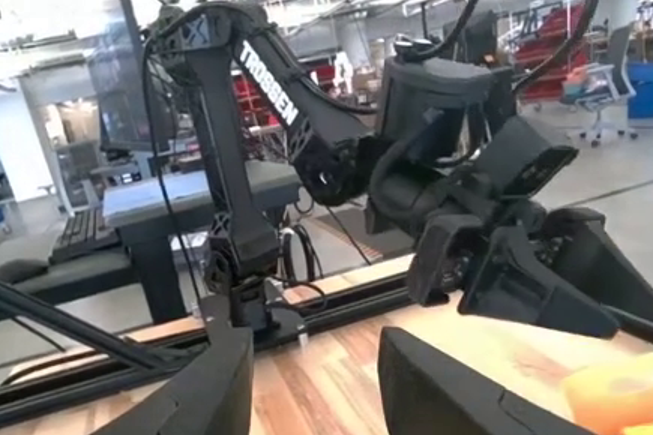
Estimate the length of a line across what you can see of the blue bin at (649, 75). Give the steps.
Actual span ≈ 52.5 cm
Edge pixels: (648, 63), (648, 117)
Apparent span = 117 − 63 = 54 px
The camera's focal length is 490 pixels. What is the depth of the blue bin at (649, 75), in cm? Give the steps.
Depth = focal length × actual span / apparent span = 490 × 52.5 / 54 = 476.4 cm
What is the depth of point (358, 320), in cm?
66.4
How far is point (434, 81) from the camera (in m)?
0.337
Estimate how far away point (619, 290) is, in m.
0.318
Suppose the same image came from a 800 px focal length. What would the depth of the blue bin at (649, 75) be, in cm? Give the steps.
Depth = focal length × actual span / apparent span = 800 × 52.5 / 54 = 777.8 cm
